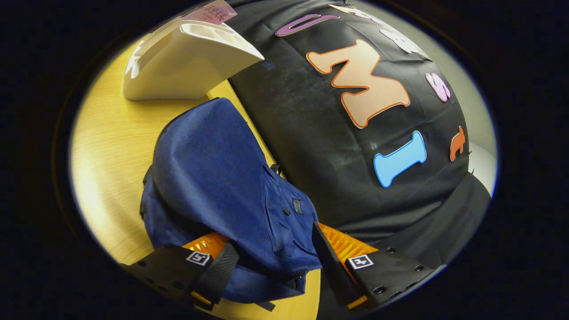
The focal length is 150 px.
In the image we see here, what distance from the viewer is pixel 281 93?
46.7 centimetres

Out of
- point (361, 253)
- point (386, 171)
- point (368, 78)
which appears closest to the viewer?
point (361, 253)

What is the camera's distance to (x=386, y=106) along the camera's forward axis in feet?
1.277

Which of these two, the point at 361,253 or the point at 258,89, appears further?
the point at 258,89

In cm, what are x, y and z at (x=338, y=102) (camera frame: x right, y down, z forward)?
(18.8, -24.6, 43.4)

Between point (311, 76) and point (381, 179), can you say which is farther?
point (381, 179)

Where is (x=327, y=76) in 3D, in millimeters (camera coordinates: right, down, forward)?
(152, -359, 408)

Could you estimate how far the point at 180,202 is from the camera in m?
0.086

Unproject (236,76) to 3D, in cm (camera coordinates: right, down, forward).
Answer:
(-21.5, -43.7, 48.8)

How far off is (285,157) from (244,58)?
15.96 inches

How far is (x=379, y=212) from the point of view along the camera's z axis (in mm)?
505

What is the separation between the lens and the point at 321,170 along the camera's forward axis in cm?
51.5

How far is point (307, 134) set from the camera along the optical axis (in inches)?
19.34

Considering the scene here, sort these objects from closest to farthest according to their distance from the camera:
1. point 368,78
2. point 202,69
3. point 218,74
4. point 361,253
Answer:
1. point 361,253
2. point 202,69
3. point 218,74
4. point 368,78

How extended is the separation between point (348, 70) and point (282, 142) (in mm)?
404

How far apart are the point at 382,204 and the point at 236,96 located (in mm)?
801

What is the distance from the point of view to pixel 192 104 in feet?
0.792

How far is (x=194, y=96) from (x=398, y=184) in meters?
0.766

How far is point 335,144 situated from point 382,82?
348 millimetres

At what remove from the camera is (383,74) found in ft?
1.100

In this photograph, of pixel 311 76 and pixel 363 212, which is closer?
pixel 311 76

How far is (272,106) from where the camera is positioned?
0.489 m

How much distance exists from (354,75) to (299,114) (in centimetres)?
27.7
